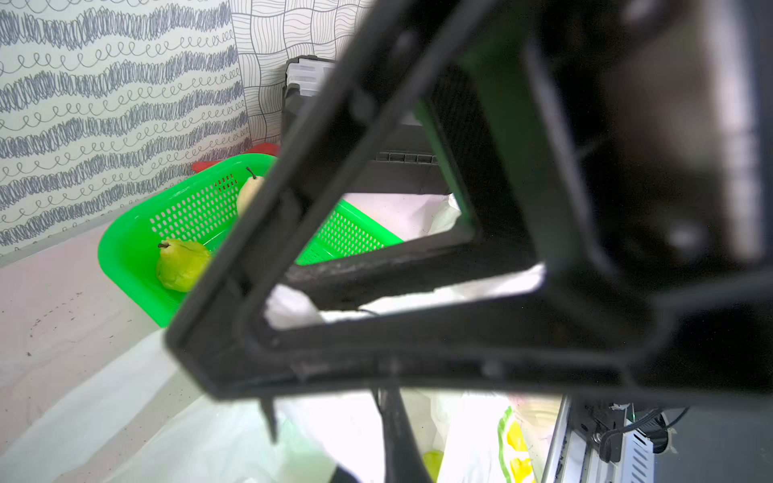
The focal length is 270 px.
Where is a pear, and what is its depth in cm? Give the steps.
Pixel: (183, 260)
Edges: (180, 291), (186, 240)
Apparent size = √((186 − 180)² + (291 − 240)²) = 51 px
Physical size ≈ 6.5 cm
Distance = focal length × physical size / apparent size = 270 × 6.5 / 51 = 34.4 cm
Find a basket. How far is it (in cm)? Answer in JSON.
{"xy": [191, 212], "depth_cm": 40.4}
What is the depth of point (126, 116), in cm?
40.4
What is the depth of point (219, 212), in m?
0.443
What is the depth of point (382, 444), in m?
0.068
